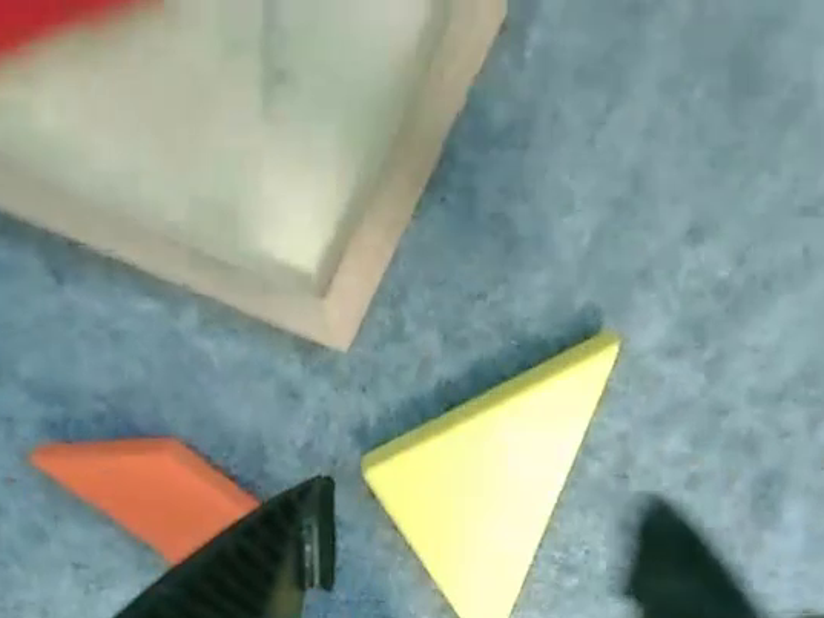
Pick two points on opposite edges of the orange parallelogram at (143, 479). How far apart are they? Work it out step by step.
Physical size ~ 2.6 cm
Edge pixels: (114, 520), (174, 438)
Size in the image = sqrt((174 - 114)**2 + (520 - 438)**2) = 102 px
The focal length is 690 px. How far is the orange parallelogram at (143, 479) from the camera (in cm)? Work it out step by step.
Depth = focal length * physical size / size in the image = 690 * 2.6 / 102 = 17.6 cm
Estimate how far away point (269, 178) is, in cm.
15.3
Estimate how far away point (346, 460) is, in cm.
17.8
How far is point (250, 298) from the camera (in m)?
0.155
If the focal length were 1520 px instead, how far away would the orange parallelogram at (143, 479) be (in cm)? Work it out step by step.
Depth = focal length * physical size / size in the image = 1520 * 2.6 / 102 = 38.7 cm
